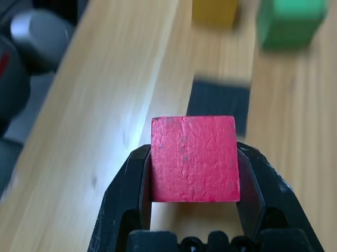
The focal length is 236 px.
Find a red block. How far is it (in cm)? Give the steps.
Location: (194, 158)
Opposite edges: (151, 160), (236, 158)
Size in the image = √((236 − 151)² + (160 − 158)²) = 85 px
Physical size ≈ 4.1 cm
Depth = focal length × physical size ÷ size in the image = 236 × 4.1 ÷ 85 = 11.4 cm
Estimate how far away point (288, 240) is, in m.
0.062
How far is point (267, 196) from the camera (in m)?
0.083
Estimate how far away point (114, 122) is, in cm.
18.8
